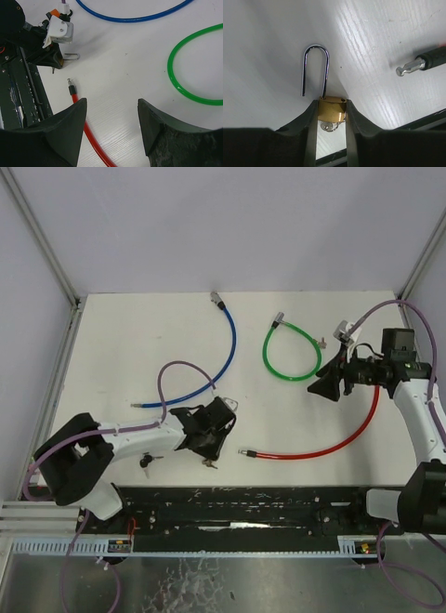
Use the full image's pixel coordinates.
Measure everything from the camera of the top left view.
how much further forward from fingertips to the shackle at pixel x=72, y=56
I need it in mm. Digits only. 258
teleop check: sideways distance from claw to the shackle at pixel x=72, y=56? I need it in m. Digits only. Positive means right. -0.125
